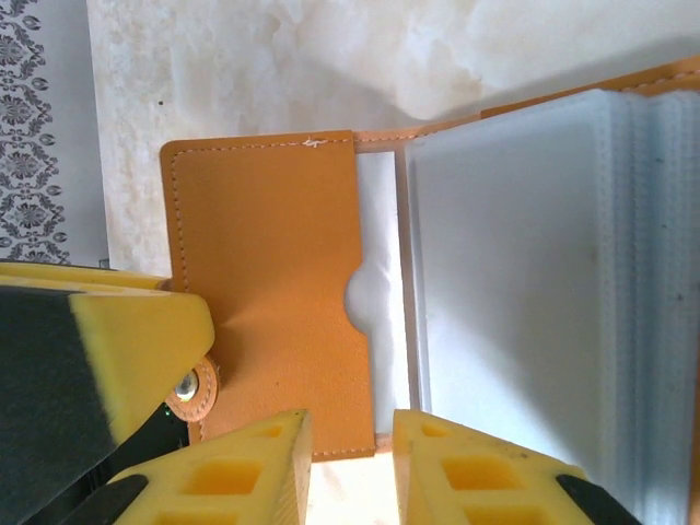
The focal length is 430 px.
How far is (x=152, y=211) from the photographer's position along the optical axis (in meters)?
0.356

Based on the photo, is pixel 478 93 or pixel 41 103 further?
pixel 41 103

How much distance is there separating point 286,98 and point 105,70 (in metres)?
0.323

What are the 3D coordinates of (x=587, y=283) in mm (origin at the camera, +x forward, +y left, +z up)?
(85, -47, -3)

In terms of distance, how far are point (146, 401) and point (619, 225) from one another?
108 millimetres

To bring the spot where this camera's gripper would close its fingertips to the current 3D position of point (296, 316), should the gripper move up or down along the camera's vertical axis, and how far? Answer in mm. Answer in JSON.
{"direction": "up", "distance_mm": 20}

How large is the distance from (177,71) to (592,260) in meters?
0.274

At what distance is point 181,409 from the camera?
5.15 inches

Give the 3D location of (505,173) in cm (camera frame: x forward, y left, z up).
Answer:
(9.7, -3.5, 2.1)

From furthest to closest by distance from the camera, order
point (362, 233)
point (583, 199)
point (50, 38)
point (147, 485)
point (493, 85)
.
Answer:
point (50, 38) > point (362, 233) > point (493, 85) > point (583, 199) > point (147, 485)

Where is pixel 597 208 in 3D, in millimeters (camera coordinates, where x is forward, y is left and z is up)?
(81, -47, 11)

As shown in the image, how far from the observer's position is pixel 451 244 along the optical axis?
11.6cm

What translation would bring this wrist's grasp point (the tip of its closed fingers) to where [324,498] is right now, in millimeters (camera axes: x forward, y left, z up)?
(117, 13, -78)

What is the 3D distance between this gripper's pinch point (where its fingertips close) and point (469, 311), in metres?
0.044

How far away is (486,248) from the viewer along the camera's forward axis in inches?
4.15

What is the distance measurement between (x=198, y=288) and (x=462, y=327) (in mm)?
77

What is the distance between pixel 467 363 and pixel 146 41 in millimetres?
325

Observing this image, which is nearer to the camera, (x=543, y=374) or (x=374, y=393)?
(x=543, y=374)

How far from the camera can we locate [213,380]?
0.127 meters

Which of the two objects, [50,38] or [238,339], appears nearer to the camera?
[238,339]

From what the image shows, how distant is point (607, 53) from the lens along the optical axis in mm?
91

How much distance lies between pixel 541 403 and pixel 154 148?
32.5 cm

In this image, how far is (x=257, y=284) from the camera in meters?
0.130

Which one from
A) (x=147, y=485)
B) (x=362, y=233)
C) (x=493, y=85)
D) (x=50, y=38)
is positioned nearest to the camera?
(x=147, y=485)

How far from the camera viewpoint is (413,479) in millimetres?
68

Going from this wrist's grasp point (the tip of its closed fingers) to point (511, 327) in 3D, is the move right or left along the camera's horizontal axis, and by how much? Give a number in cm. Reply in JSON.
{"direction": "right", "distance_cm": 3.8}

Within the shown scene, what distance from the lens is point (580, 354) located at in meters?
0.089
